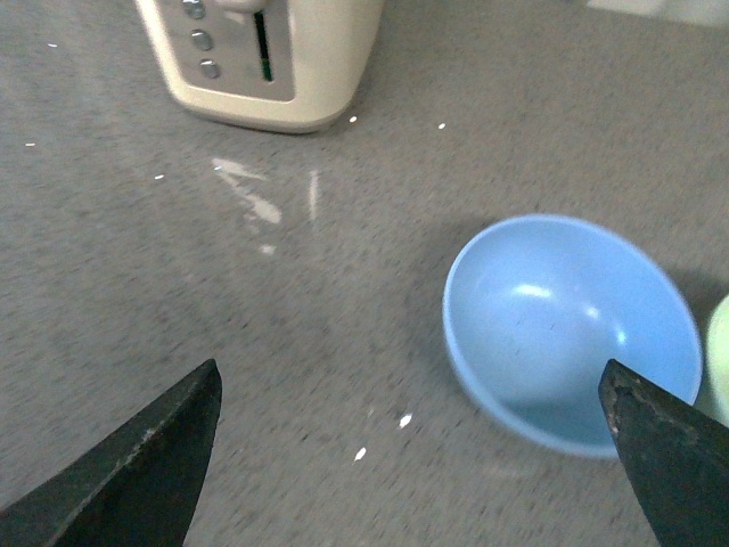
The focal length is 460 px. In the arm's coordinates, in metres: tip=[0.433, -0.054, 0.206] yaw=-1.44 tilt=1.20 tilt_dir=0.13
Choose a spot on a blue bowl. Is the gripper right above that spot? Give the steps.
Blue bowl: at (553, 296)
Where the gripper would land: (368, 525)
Offset right in the image ≈ 0.118 m
Offset up in the image ≈ 0.131 m
Image right, in the arm's axes = (cos(yaw), sin(yaw)) = (cos(-1.44), sin(-1.44)) = (0.130, -0.991)
Image up, in the arm's axes = (-sin(yaw), cos(yaw)) = (0.991, 0.130)
Move = offset right · image right + offset up · image up = 0.118 · (0.130, -0.991) + 0.131 · (0.991, 0.130) = (0.145, -0.100) m
Target = tip + move = (0.433, -0.054) + (0.145, -0.100) = (0.578, -0.154) m
Length of the move = √(0.145² + (-0.100)²) = 0.176 m
Lined up (within 0.02 m)? 0.176 ≥ 0.02, so no
